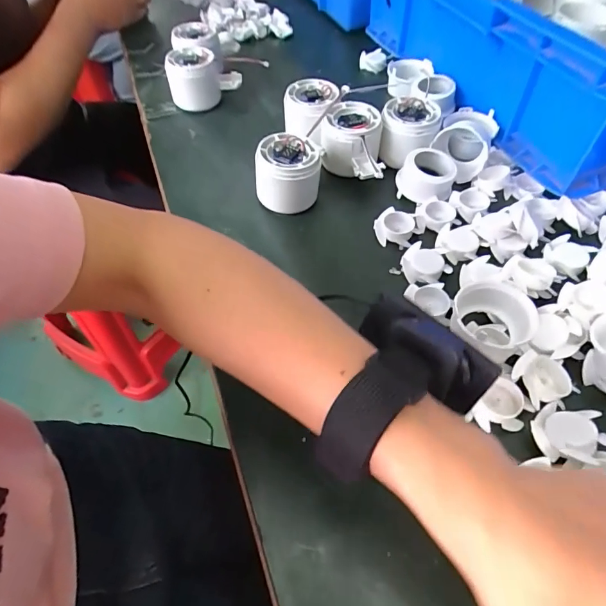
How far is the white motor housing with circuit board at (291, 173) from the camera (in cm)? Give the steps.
Edge pixels: (286, 133), (286, 214)
Actual size ≈ 7.7 cm
Size in the image = 214 - 133 = 81 px
Focal length ≈ 420 px
Depth = focal length × actual size / size in the image = 420 × 7.7 / 81 = 39.9 cm
